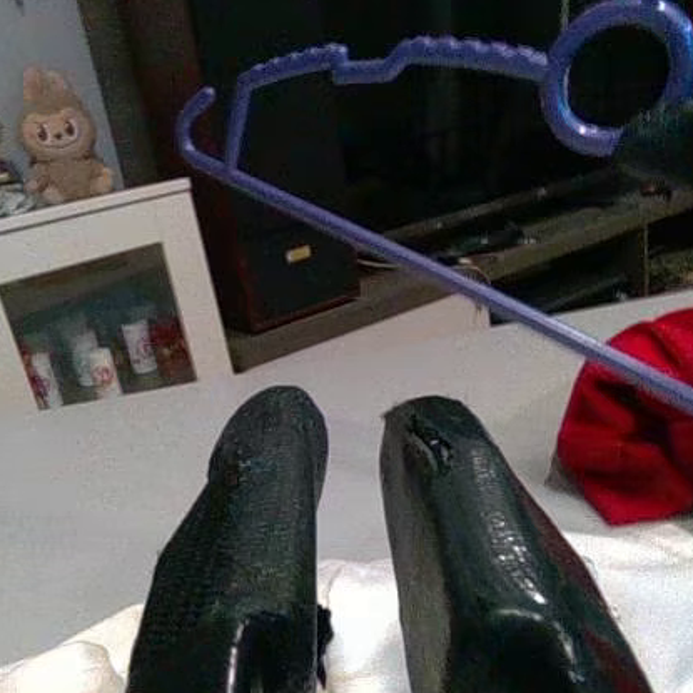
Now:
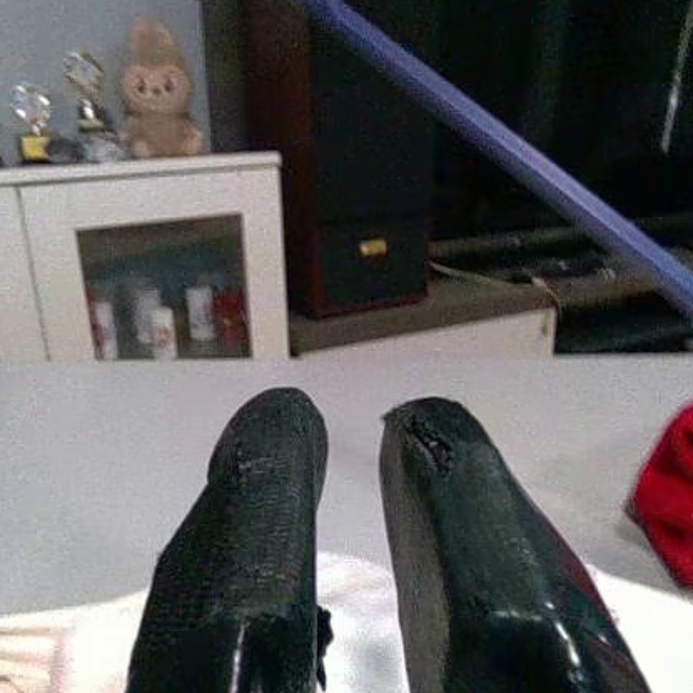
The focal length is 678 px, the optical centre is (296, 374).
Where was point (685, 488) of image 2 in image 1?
[602, 433]
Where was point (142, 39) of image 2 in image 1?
[35, 87]
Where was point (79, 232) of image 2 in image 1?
[1, 288]
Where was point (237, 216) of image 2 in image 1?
[158, 245]
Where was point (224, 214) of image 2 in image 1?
[145, 246]
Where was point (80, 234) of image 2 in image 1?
[3, 289]
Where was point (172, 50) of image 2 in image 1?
[68, 94]
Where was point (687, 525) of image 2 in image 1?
[608, 467]
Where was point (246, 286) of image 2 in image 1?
[179, 313]
